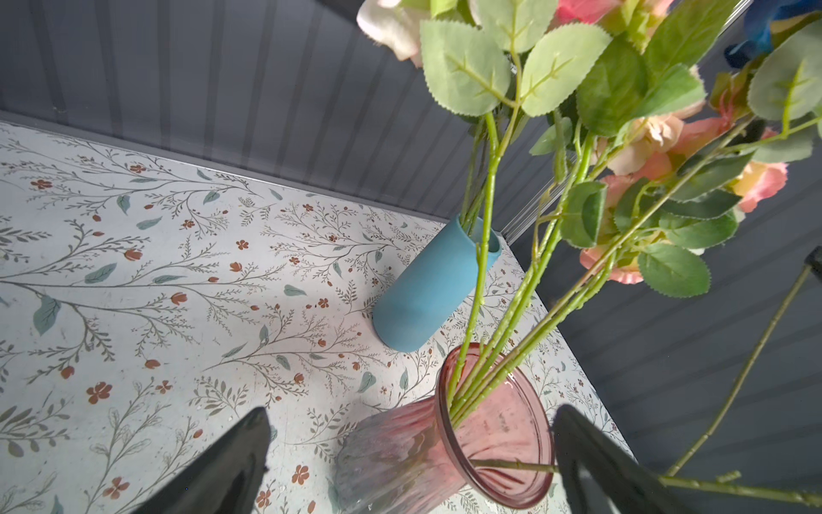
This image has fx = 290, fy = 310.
Input: Along the gripper's axis, how far is the blue vase located at (x=438, y=281) ahead of the jaws (m)? Number only.
Output: 0.246
Input: Up or down in my own frame, to aim at the pink vase located at (x=403, y=466)?
Output: down
Input: Does the blue vase located at (x=438, y=281) appear on the right-hand side relative to the gripper?
Output: Yes
Input: From the tips of the fingers, how far forward along the approach axis is the pink vase located at (x=403, y=466) (m)? Number only.
Output: 0.077
Input: Tell me the sideways distance I'd have to cover to line up with the pink vase located at (x=403, y=466). (in m) Number only. Positive means right.
Output: -0.006
